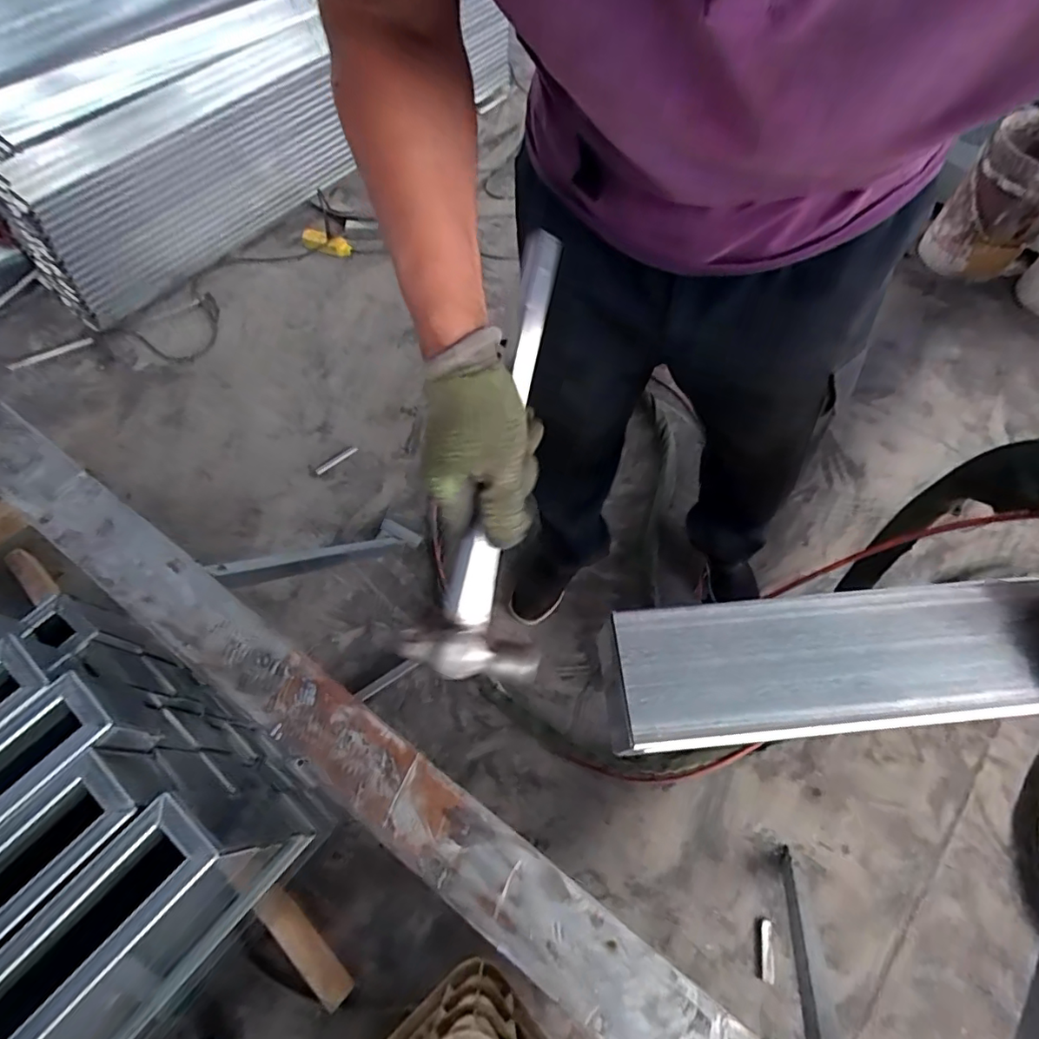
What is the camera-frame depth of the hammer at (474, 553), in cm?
41.3
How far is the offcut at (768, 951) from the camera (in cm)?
101.5
